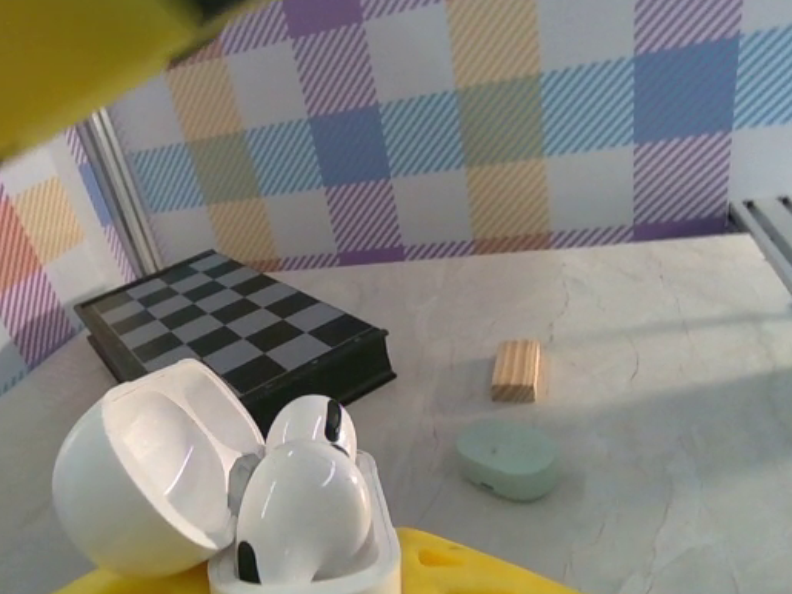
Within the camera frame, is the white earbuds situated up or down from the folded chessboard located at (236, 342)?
down
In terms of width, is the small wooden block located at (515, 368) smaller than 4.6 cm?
yes
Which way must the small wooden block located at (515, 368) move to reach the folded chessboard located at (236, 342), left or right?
left
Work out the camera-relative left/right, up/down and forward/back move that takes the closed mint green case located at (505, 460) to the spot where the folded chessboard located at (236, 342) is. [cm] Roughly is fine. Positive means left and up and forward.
[+17, +6, +17]
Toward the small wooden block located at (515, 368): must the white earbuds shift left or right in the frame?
right
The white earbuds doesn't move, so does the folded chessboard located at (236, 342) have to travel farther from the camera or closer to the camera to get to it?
closer
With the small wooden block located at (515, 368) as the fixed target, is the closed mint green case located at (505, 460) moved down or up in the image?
up
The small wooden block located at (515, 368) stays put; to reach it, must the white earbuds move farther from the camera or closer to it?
farther
